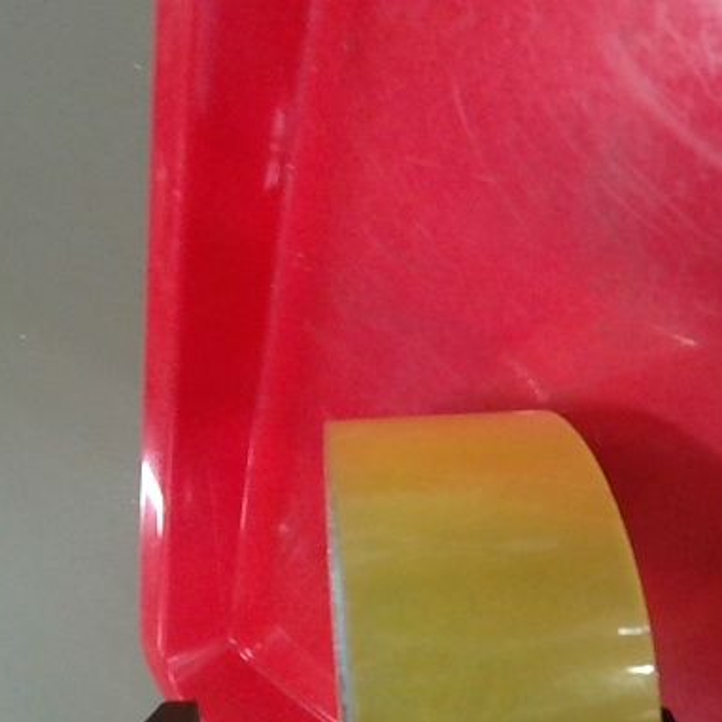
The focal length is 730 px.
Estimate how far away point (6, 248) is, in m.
0.305
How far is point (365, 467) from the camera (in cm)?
14.1
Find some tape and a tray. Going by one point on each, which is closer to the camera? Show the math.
Tape: pixel (498, 664), depth: about 11.9 cm
Tray: pixel (656, 286), depth: about 16.7 cm
Comparison: 11.9 < 16.7
Answer: tape
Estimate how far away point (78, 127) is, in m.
0.255
